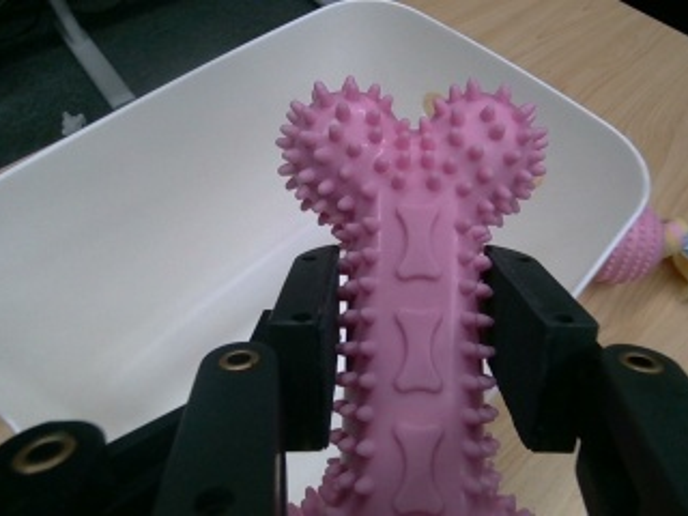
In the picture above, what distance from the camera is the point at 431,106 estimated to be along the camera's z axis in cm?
26.3

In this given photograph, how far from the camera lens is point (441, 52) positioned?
0.771 ft

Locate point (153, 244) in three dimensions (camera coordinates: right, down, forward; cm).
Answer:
(-10.3, -0.8, 25.8)

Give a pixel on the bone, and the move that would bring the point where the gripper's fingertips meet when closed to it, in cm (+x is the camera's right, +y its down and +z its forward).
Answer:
[416,323], offset (-0.3, 0.3, -3.6)

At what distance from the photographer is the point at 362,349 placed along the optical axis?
3.01 inches

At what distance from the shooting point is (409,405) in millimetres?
74

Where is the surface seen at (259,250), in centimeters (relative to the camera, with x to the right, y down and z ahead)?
(-5.7, -0.5, 32.1)

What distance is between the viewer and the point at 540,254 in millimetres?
252

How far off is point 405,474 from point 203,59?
1558 millimetres

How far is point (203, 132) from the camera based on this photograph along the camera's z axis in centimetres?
23.8

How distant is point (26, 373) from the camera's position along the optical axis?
8.89 inches

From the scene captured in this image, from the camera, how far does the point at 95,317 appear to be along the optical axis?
0.840ft

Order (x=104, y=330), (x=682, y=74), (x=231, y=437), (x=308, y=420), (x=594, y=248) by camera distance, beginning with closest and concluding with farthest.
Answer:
(x=231, y=437), (x=308, y=420), (x=594, y=248), (x=104, y=330), (x=682, y=74)

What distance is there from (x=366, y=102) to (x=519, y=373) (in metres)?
0.06

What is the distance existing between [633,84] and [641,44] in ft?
0.22

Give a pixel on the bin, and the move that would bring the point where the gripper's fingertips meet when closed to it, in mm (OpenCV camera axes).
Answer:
(125,235), offset (-125, -19, 129)

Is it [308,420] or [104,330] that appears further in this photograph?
[104,330]

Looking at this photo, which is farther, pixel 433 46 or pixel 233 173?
pixel 233 173

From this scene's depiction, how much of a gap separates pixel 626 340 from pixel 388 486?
292mm
